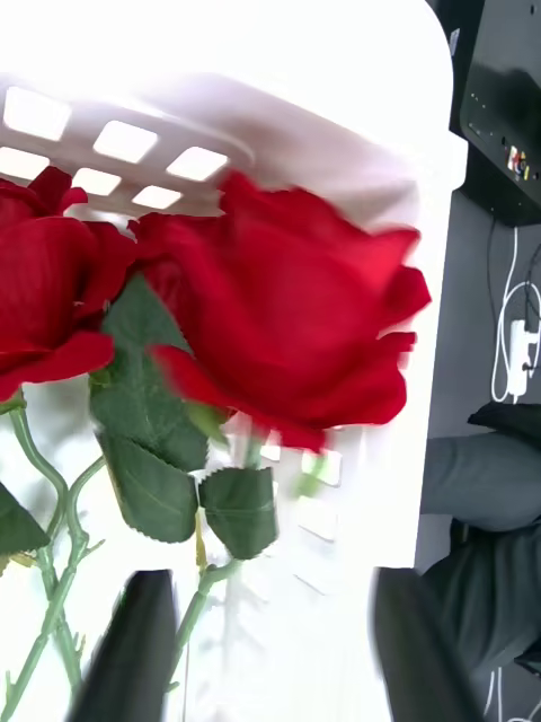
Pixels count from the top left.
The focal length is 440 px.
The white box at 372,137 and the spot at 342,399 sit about 80 millimeters from each other.
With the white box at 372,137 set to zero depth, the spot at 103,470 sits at 78 millimeters.
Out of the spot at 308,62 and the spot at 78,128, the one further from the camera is the spot at 308,62.
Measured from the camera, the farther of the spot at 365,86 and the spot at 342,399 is the spot at 365,86.
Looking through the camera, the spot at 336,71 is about 271 millimeters away.
